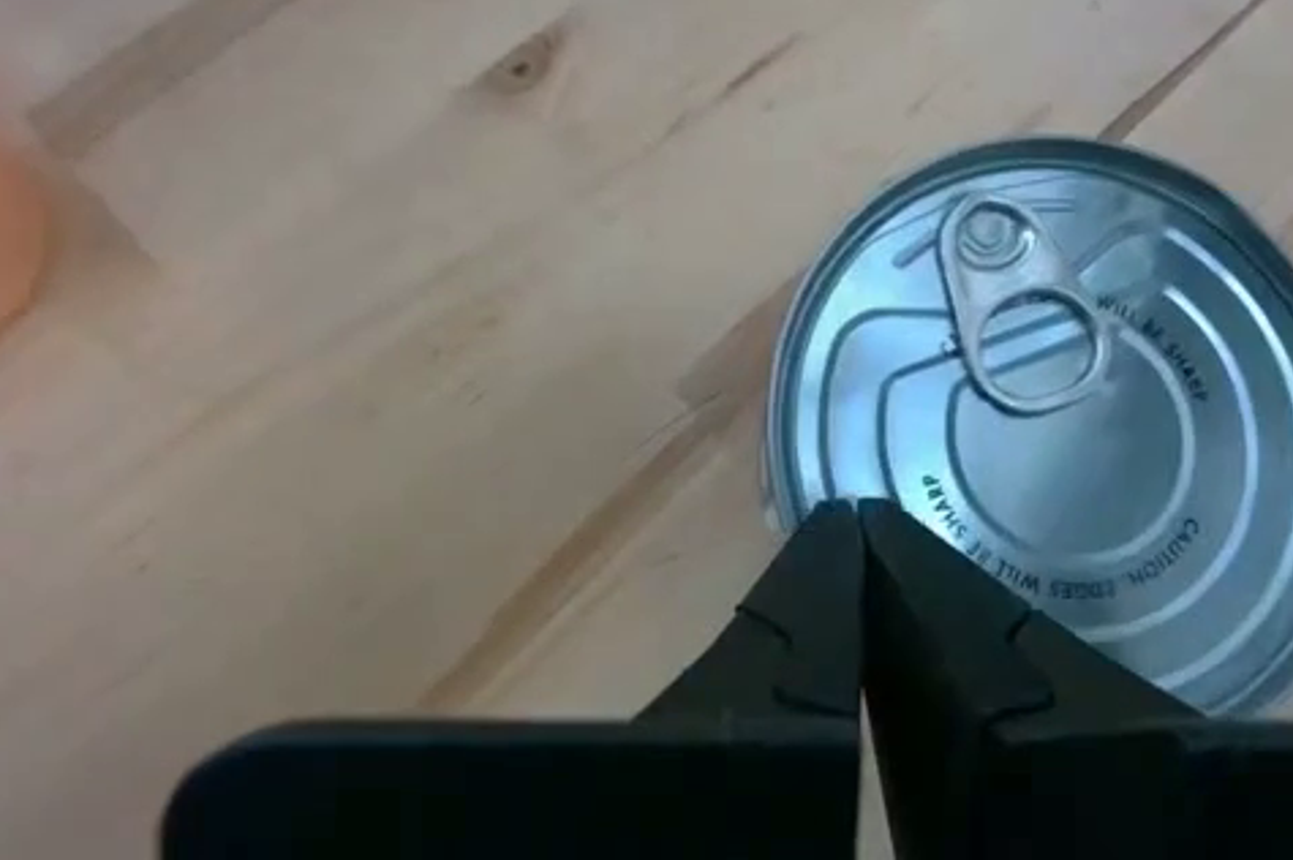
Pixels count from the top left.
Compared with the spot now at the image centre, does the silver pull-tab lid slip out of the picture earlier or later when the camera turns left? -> Earlier
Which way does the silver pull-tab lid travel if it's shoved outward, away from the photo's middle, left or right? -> Right
